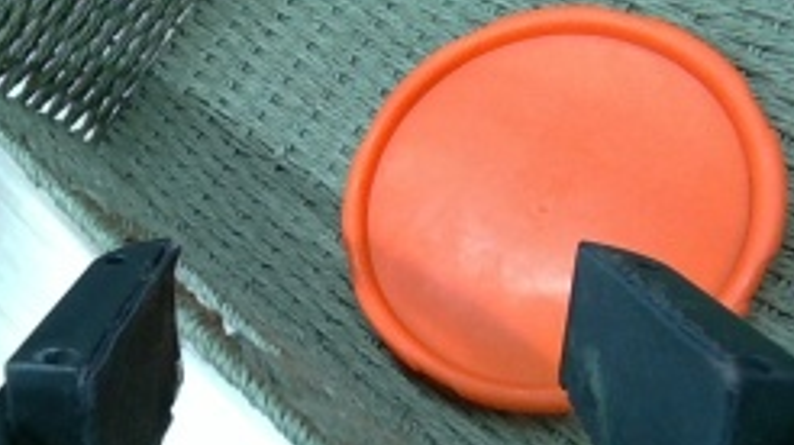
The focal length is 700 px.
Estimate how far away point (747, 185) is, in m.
0.221
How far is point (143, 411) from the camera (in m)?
0.085
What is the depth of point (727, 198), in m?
0.224
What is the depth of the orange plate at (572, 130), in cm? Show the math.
Real size ≈ 14.6 cm
Edges: (363, 309), (746, 94)
Size in the image = √((746 - 363)² + (309 - 94)²) = 439 px
Distance from the camera = focal length × real size / size in the image = 700 × 14.6 / 439 = 23.3 cm
